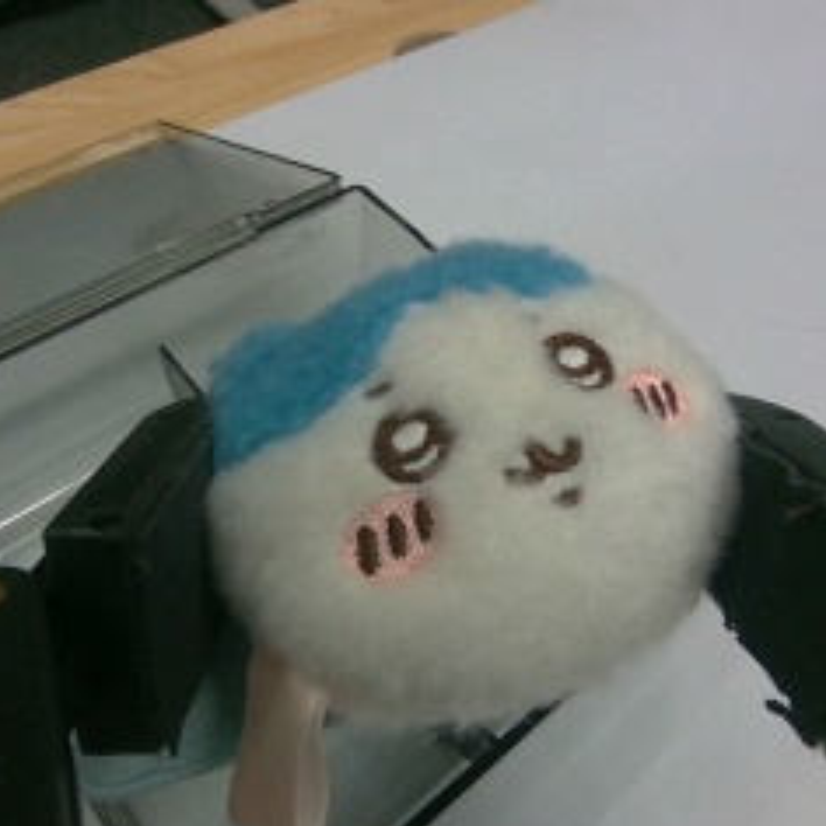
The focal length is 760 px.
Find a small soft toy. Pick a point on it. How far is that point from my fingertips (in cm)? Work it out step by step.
Where the fingertips would meet: at (460, 471), depth ≈ 11.4 cm
Small soft toy: at (474, 484), depth ≈ 6.6 cm
Forward = object depth - fingertip depth = 6.6 - 11.4 = -4.8 cm
Right of the fingertips ≈ -0.3 cm
Down from the fingertips ≈ -0.2 cm
Straight-line distance = √(forward² + right² + down²) = √((-4.8)² + (-0.3)² + (-0.2)²) = 4.8 cm
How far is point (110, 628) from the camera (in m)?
0.067
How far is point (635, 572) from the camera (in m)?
0.066
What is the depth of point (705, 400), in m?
0.074
